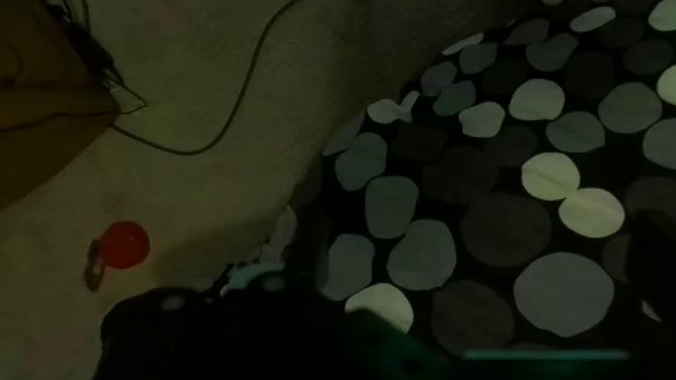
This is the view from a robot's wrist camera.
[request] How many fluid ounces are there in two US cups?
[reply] 16 fluid ounces
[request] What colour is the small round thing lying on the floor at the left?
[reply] The small round thing on the floor is red.
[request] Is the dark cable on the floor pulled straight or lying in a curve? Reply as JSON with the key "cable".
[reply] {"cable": "curved"}
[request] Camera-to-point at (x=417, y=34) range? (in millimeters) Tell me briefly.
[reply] Estimated at 1248 mm.
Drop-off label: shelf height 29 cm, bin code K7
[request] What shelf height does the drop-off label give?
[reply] The label gives a shelf height of 29 cm.
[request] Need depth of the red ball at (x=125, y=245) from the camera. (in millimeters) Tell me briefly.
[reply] About 1478 mm from the camera.
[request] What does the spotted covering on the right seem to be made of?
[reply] Fabric
